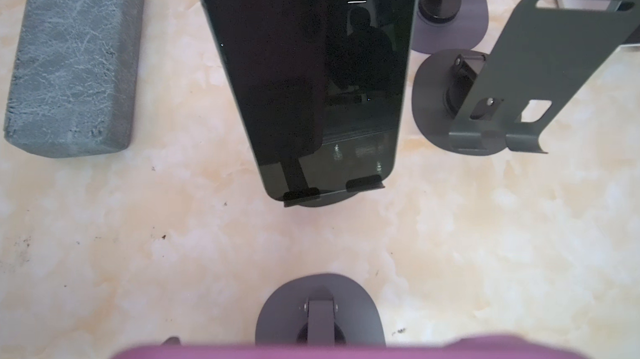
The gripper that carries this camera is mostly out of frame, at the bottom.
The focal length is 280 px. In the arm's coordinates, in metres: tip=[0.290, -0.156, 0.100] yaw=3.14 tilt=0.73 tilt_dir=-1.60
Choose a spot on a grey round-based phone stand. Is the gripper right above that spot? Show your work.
Grey round-based phone stand: at (320, 312)
Going straight down, the gripper lands at: (317, 318)
Error right in the image ≈ 0.002 m
Error up in the image ≈ 0.003 m
Image right, in the arm's axes = (cos(yaw), sin(yaw)) = (cos(3.14), sin(3.14)) = (-1.000, 0.002)
Image up, in the arm's axes = (-sin(yaw), cos(yaw)) = (-0.002, -1.000)
Move = error right × image right + error up × image up = 0.002 × (-1.000, 0.002) + 0.003 × (-0.002, -1.000) = (-0.002, -0.003) m
New position = tip + move = (0.290, -0.156) + (-0.002, -0.003) = (0.288, -0.159) m
Distance to move = √((-0.002)² + (-0.003)²) = 0.004 m
Lined up (within 0.02 m)? 0.004 < 0.02, so yes
